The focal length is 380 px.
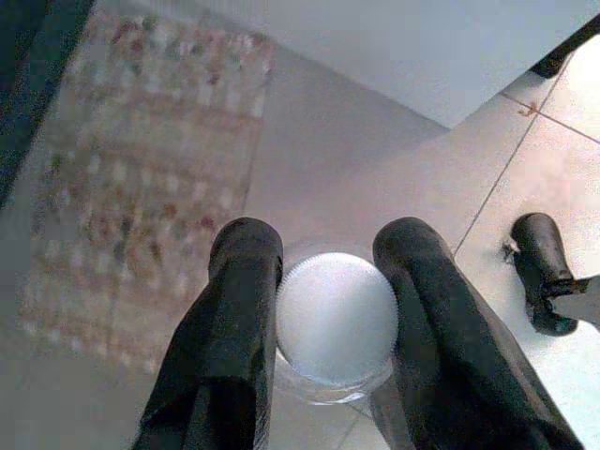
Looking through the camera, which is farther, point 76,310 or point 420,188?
point 76,310

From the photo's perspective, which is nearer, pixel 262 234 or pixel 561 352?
pixel 262 234

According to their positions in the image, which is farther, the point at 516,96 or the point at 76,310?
the point at 76,310

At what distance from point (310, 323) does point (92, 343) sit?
77.7cm

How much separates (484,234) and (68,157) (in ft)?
2.417

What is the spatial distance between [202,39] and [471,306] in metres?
0.706

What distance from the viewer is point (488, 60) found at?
0.370 metres

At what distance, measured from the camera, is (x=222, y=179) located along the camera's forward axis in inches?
26.03

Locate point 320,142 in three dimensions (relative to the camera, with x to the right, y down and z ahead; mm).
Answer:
(25, -137, 640)

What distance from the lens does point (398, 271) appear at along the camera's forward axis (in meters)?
0.083

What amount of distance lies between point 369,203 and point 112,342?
537mm

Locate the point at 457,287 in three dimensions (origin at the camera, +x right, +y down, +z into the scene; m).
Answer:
(0.028, 0.012, 0.071)

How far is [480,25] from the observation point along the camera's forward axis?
0.324 m

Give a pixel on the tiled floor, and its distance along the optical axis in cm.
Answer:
[375,179], 63.0 cm

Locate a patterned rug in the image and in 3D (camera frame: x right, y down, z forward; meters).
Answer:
(142,169), at (-0.290, -0.097, 0.676)

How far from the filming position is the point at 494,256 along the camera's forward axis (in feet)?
2.017

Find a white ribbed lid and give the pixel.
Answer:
[337, 318]

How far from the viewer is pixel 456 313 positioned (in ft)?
0.211

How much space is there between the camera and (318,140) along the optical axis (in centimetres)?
64.0

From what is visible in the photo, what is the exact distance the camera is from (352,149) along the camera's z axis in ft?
2.076
